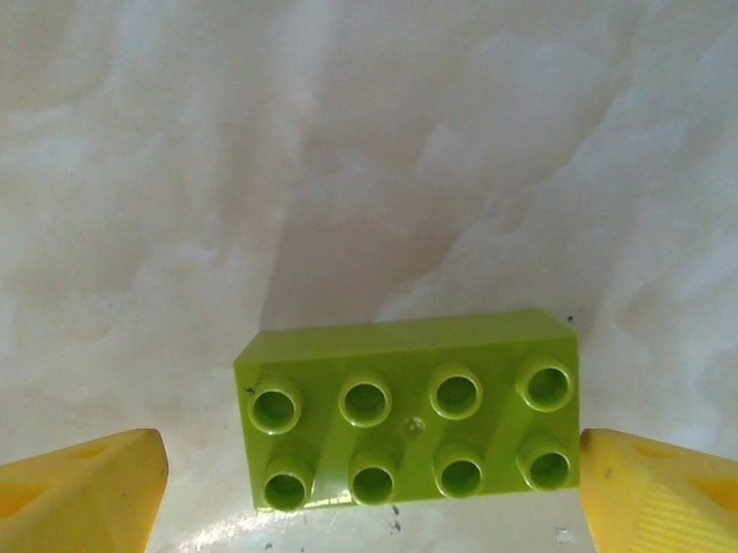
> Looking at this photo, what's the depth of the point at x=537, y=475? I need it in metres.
0.083
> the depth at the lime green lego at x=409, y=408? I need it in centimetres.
8.1
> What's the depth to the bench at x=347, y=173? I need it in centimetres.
9.5
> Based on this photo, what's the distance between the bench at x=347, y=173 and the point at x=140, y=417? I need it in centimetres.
7.4
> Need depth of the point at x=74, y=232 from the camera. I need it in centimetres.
9.7
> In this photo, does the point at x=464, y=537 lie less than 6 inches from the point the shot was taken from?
yes
